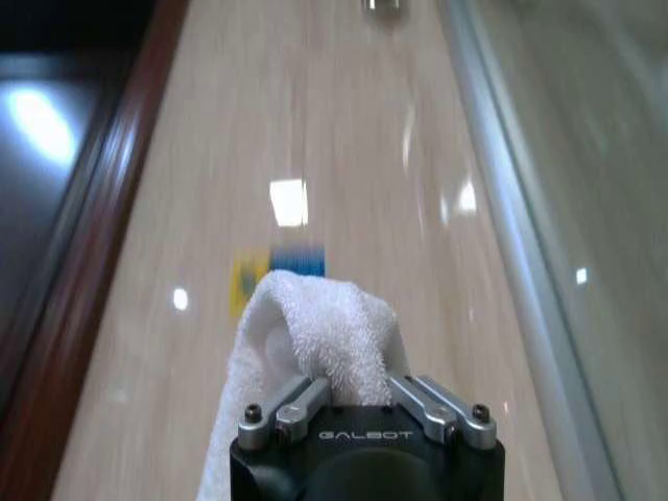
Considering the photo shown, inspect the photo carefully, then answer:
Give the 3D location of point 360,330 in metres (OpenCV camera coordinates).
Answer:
(0.012, 0.031, 0.191)

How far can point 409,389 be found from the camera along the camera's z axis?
0.527 feet

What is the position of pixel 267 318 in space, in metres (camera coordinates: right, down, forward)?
(-0.046, 0.030, 0.219)

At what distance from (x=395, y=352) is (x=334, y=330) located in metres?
0.044

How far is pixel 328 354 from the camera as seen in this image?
0.600ft

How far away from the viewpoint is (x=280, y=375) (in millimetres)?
216

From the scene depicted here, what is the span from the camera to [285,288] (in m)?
0.206

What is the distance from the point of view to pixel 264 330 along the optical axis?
22.2cm

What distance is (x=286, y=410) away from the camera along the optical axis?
14.2cm

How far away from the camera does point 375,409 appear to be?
0.508 feet

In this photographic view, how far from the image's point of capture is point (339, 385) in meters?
0.178

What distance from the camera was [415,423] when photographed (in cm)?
14.3

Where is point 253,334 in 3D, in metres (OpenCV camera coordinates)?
(-0.057, 0.039, 0.226)
